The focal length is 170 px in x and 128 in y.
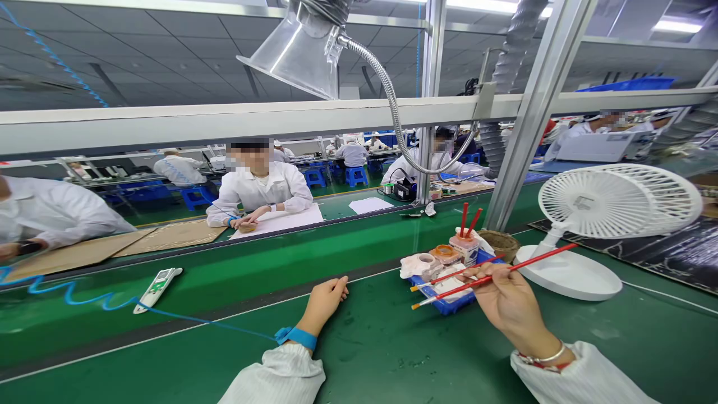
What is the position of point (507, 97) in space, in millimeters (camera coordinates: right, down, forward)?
(308, -287, 361)

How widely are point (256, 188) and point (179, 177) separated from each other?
12.291 feet

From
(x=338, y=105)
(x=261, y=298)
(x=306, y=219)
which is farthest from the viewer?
(x=306, y=219)

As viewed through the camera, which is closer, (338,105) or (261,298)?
(338,105)

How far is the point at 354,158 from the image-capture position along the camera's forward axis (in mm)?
3857

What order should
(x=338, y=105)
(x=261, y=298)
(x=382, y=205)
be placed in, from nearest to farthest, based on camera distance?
(x=338, y=105) → (x=261, y=298) → (x=382, y=205)

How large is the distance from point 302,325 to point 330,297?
0.226 feet

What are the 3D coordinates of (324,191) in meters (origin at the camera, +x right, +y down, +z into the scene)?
(-0.982, -0.345, 4.851)

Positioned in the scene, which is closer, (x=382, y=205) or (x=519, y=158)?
(x=519, y=158)

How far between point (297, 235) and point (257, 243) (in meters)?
0.15

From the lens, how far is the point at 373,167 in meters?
5.95

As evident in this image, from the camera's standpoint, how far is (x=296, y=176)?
980mm

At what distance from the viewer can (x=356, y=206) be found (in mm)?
923

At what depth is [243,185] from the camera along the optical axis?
0.94 metres

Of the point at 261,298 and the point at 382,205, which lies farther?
the point at 382,205

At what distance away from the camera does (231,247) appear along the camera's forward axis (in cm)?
63.4

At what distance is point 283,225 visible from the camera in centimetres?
78.3

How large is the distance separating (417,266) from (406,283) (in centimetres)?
9.2

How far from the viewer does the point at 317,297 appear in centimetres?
34.5

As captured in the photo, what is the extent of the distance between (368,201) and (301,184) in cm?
39.8

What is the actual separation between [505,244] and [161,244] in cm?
125.8

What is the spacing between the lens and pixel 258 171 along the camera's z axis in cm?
92.9

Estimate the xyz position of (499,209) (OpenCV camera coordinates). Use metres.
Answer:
(0.403, 0.032, 0.502)
